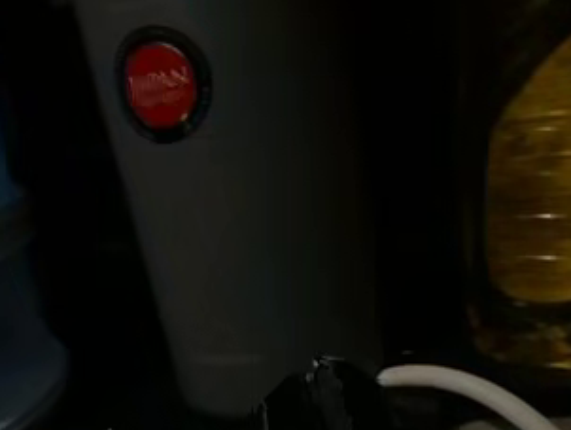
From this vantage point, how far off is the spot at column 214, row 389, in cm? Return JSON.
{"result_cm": 36}
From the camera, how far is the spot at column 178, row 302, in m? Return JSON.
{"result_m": 0.36}
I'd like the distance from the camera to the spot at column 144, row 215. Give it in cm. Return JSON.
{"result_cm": 35}
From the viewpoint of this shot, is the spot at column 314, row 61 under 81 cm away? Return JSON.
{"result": true}
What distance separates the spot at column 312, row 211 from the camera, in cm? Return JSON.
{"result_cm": 34}
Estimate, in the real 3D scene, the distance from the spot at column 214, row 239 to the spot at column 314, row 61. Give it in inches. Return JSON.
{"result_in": 3}
